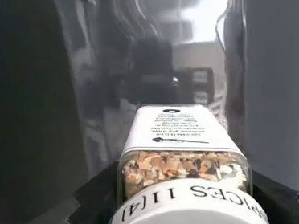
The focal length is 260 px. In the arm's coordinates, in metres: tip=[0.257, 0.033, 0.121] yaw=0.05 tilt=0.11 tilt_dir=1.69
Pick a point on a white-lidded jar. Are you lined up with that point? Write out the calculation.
White-lidded jar: pixel (185, 193)
Going straight down, the gripper lands at: (176, 172)
Gap right in the image ≈ -0.001 m
Gap up in the image ≈ 0.013 m (measured in the arm's xy plane; from this camera angle, the point appears below the landing spot)
Image right, in the arm's axes = (cos(yaw), sin(yaw)) = (cos(0.05), sin(0.05)) = (0.999, 0.050)
Image up, in the arm's axes = (-sin(yaw), cos(yaw)) = (-0.050, 0.999)
Move = gap right · image right + gap up · image up = -0.001 · (0.999, 0.050) + 0.013 · (-0.050, 0.999) = (-0.002, 0.013) m
Target = tip + move = (0.257, 0.033) + (-0.002, 0.013) = (0.255, 0.046) m
Length of the move = √((-0.002)² + 0.013²) = 0.013 m
Lined up (within 0.02 m)? 0.013 < 0.02, so yes
